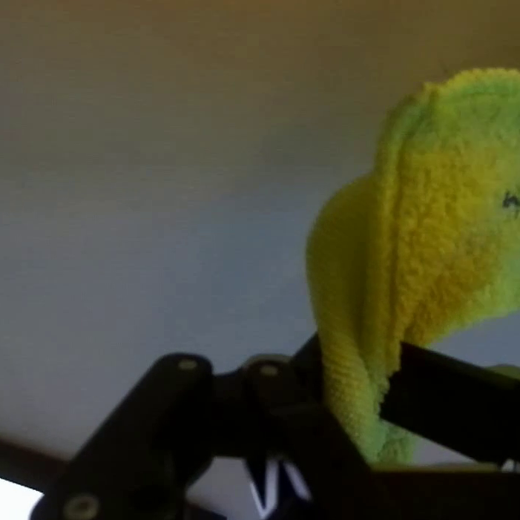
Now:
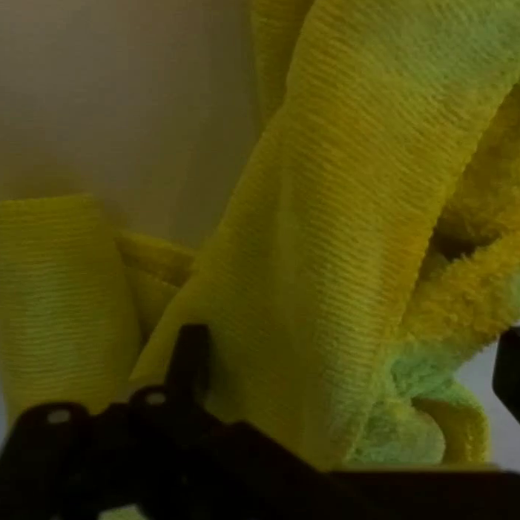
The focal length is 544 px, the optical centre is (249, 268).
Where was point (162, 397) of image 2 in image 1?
on the gripper
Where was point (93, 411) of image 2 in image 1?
on the gripper
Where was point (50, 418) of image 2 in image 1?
on the gripper
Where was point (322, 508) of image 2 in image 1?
on the gripper
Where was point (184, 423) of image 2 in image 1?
on the gripper
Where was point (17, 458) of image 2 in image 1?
on the gripper
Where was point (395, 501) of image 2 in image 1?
on the gripper
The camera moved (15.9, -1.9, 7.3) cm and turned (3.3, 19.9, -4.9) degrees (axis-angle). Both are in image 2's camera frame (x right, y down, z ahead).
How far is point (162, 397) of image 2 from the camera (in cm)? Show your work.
Match in image 1: it moves with the camera, so can't triangulate
Depth by eye ~ 11.5 cm
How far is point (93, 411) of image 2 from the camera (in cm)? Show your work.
Match in image 1: it moves with the camera, so can't triangulate
Depth by eye ~ 16.4 cm
